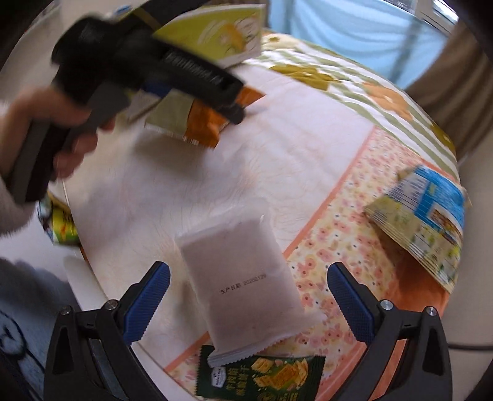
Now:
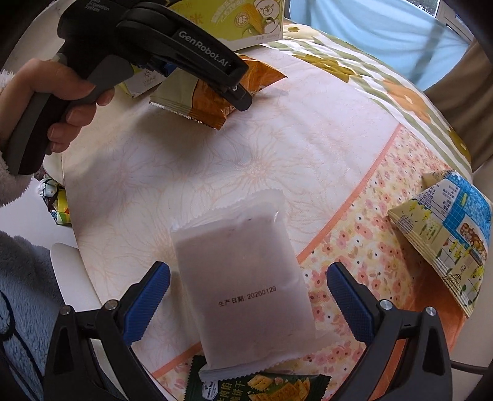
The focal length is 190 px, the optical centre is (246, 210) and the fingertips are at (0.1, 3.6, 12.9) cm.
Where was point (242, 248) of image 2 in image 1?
[236, 247]
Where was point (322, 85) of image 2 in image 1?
[300, 98]
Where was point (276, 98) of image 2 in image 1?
[258, 115]
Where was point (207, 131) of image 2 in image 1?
[201, 151]
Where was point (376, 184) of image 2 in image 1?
[352, 185]
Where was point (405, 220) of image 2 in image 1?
[379, 214]
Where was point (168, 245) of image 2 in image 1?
[173, 250]
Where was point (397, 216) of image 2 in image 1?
[372, 210]
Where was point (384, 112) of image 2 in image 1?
[358, 118]
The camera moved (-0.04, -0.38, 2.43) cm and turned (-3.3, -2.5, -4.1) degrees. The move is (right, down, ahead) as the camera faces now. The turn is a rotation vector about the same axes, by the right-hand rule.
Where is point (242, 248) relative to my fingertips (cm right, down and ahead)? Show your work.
Match in image 1: (236, 247)
Lens distortion: small
With the camera's turn undone = (236, 247) rotated by (3.3, 2.5, 4.1) degrees = (242, 235)
Disparity in y = 235 − 248 = -13 px
Pixels from centre = 235 − 210 = 25 px
Depth = (focal length × move down − pixels from centre × move ahead) ÷ disparity = (190 × (-0.38) − 25 × 2.43) ÷ (-13) = (-72.2 − 60.75) ÷ (-13) = -132.95 ÷ (-13) = 10.2 cm
Right of the camera = (x − centre x) × depth ÷ focal length = (242 − 246) × 10.2 ÷ 190 = -0.2 cm
Down from the camera = (y − centre y) × depth ÷ focal length = (248 − 210) × 10.2 ÷ 190 = 2.0 cm
From the fingertips = (right, down, depth) − fingertips = (-0.2, 2.0, 10.2) − (0.1, 3.6, 12.9) = (-0.3, -1.6, -2.7) cm
Between the fingers? no
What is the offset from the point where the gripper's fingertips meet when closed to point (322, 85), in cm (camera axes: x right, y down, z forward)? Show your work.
Match in image 1: (300, 98)
Lens distortion: too large to triangulate
Depth by eye ≈ 19.7 cm
Right of the camera ≈ 10.2 cm
Down from the camera ≈ -16.7 cm
From the fingertips = (right, down, depth) − fingertips = (10.2, -16.7, 19.7) − (0.1, 3.6, 12.9) = (10.1, -20.3, 6.8) cm
Between the fingers? no
